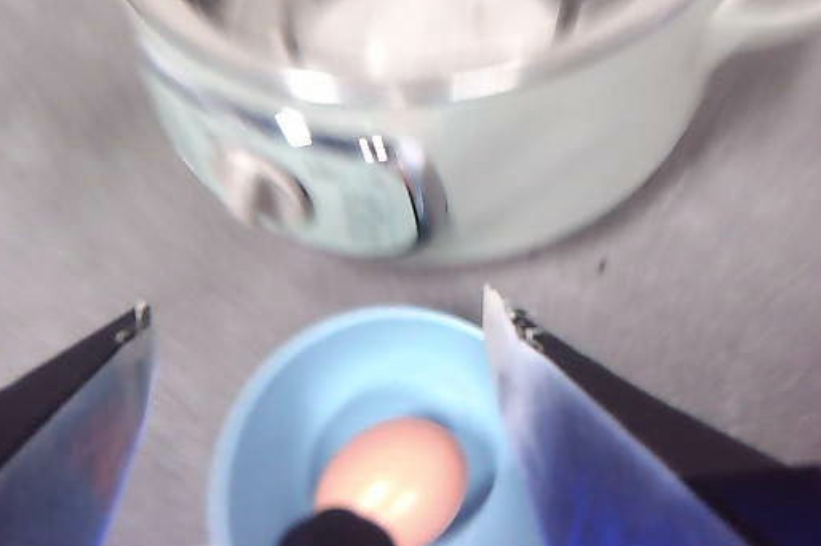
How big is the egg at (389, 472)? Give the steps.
Physical span ≈ 4.6 cm
Opposite edges: (343, 448), (458, 510)
Span in the image = sqrt((458 - 343)^2 + (510 - 448)^2) = 131 px
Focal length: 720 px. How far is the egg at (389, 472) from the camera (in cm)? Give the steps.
Depth = focal length * physical span / span in the image = 720 * 4.6 / 131 = 25.3 cm
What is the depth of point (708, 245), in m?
0.31
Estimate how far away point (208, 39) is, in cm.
23.1
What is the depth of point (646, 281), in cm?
30.5
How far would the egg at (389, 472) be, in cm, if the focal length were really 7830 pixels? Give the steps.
Depth = focal length * physical span / span in the image = 7830 * 4.6 / 131 = 274.9 cm
